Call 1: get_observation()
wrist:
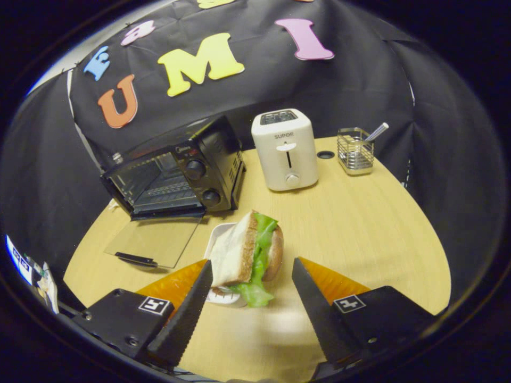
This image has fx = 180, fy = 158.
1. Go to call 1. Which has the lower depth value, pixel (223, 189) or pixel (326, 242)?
Pixel (326, 242)
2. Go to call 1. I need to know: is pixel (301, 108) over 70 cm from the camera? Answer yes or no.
No
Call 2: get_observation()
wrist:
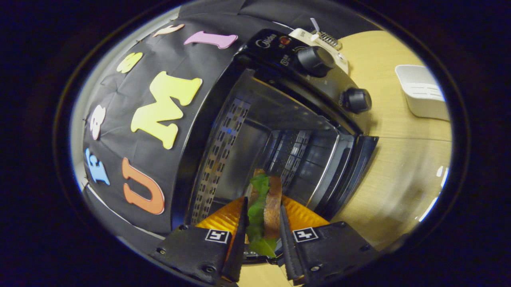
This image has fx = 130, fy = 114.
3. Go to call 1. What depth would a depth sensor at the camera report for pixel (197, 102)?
56.9 cm
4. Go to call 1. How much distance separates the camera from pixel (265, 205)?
35.6 cm
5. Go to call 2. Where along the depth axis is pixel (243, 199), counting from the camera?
13.2 cm
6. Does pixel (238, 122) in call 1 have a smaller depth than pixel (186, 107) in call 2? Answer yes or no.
No
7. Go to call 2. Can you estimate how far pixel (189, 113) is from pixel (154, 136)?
20.3 cm
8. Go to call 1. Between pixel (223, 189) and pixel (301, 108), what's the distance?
48.5 cm
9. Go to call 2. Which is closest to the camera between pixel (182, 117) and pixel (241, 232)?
Pixel (241, 232)
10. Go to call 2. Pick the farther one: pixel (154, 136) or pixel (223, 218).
Pixel (154, 136)
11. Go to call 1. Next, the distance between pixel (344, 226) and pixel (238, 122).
55.5 cm
